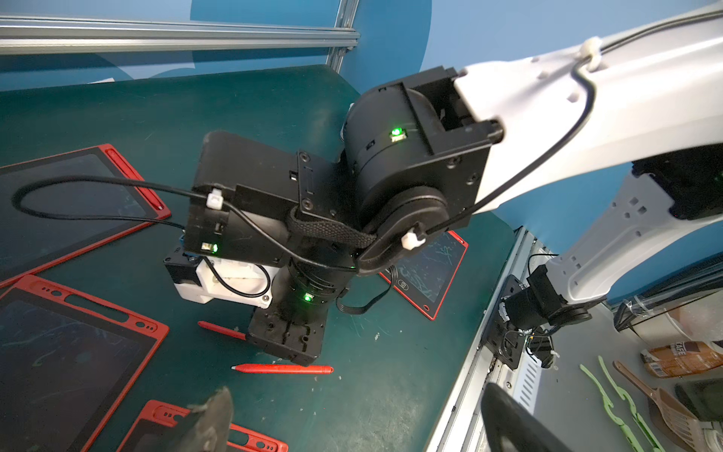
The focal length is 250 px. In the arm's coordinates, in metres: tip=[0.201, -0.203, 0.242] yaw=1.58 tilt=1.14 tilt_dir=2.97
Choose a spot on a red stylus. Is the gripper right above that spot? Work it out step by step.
Red stylus: at (244, 368)
Spot straight below the gripper: (279, 426)
Error right in the image: about -0.047 m
Error up in the image: about 0.049 m
Image right, in the arm's axes = (cos(yaw), sin(yaw)) = (cos(1.58), sin(1.58)) = (-0.009, 1.000)
Image up, in the arm's axes = (-sin(yaw), cos(yaw)) = (-1.000, -0.009)
Move = error right * image right + error up * image up = -0.047 * (-0.009, 1.000) + 0.049 * (-1.000, -0.009) = (-0.049, -0.047) m
Target = tip + move = (0.201, -0.203) + (-0.049, -0.047) = (0.152, -0.250) m
Length of the move = sqrt((-0.049)^2 + (-0.047)^2) = 0.068 m
Lined up (within 0.02 m)? 0.068 >= 0.02, so no
